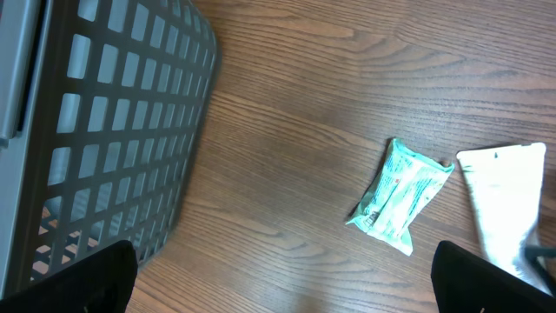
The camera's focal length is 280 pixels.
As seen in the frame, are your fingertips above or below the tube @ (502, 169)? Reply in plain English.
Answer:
The fingertips appear below the tube @ (502, 169) in the frame.
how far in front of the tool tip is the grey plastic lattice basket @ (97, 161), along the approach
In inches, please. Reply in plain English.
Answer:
4.8 in more.
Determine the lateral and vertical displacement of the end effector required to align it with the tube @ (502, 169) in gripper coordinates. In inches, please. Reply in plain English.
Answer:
Move the gripper 10.1 in right and 3.2 in down.
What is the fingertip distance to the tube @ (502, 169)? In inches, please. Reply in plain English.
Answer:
It measures 13.5 in.
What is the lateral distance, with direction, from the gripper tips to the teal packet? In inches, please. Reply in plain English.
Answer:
Just about 6.3 in right.
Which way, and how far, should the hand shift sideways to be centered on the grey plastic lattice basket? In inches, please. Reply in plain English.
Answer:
Maybe 5.5 in left.
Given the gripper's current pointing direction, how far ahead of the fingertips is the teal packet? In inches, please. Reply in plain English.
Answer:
About 8.8 in along the axis.
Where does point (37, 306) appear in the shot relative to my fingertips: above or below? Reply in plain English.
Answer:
Point (37, 306) appears below the fingertips in the shot.
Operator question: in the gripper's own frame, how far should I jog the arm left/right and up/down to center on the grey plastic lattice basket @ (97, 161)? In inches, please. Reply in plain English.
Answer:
You'd move 5.5 in left and 1.0 in down.
